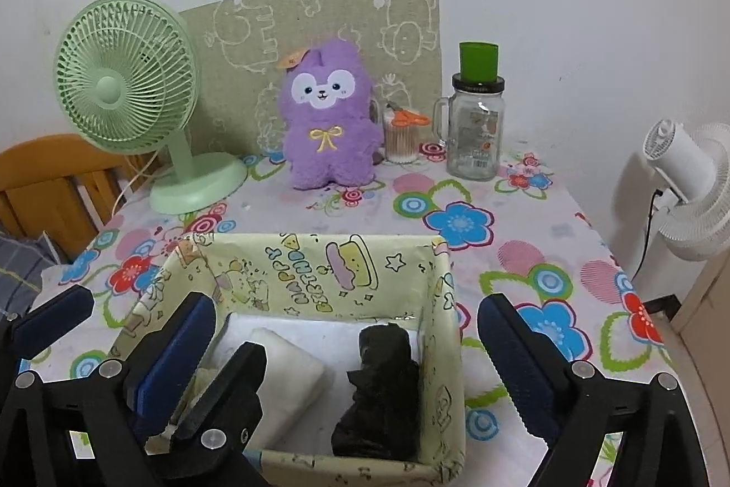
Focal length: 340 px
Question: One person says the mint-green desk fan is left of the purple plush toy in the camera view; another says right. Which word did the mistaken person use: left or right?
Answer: right

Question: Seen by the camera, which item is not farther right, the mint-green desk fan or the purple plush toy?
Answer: the mint-green desk fan

